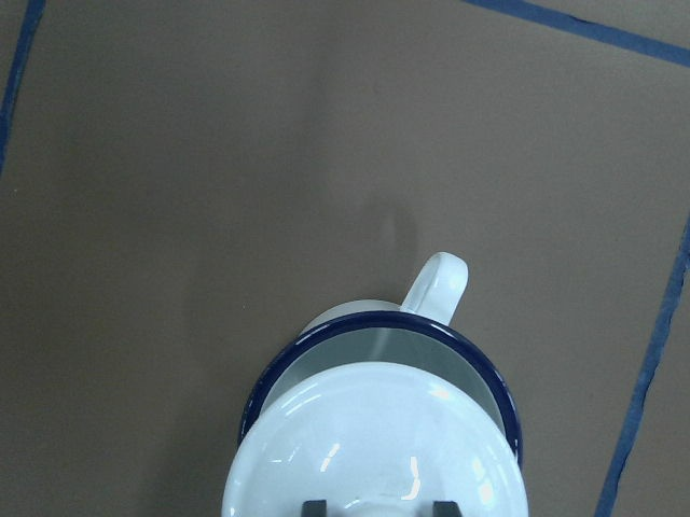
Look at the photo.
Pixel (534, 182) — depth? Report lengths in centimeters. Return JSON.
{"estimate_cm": 28.9}

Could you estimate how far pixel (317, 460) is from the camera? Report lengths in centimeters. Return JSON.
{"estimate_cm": 15.5}

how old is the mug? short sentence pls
I can't tell the mug's age from a photo.

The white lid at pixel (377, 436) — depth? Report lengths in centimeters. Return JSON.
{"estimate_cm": 15.3}

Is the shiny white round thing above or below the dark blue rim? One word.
Above

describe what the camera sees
A glossy white round object held over a white mug with a dark blue rim, on a brownish-grey surface with strips of blue tape.

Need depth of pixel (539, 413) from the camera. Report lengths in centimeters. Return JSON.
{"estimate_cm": 29.4}

